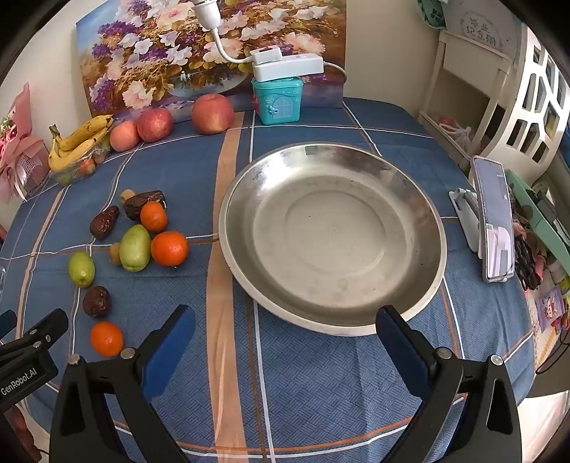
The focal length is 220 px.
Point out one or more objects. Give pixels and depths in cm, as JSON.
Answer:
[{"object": "stand", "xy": [470, 224], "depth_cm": 21.8}, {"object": "empty steel plate", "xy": [333, 235], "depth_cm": 21.7}]

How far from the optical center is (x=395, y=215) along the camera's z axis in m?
0.23

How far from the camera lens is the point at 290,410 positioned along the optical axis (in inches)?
5.23

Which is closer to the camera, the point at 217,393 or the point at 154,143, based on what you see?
the point at 217,393

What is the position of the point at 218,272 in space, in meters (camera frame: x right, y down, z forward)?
(-0.062, 0.027, 0.196)

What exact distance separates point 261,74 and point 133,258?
307 mm

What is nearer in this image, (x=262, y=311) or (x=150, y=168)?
(x=262, y=311)

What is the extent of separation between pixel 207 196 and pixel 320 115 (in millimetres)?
273

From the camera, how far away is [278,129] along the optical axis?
32.0cm

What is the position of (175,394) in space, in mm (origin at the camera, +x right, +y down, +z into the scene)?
(-92, 127, 134)

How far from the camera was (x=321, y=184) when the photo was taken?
255 millimetres

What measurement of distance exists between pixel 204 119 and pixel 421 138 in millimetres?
406

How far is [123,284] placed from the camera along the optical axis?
0.19m

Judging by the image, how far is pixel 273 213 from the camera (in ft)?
0.76

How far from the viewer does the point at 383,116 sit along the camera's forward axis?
1.238ft

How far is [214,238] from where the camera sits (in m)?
0.22

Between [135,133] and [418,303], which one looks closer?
[418,303]

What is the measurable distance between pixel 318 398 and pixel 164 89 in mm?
532
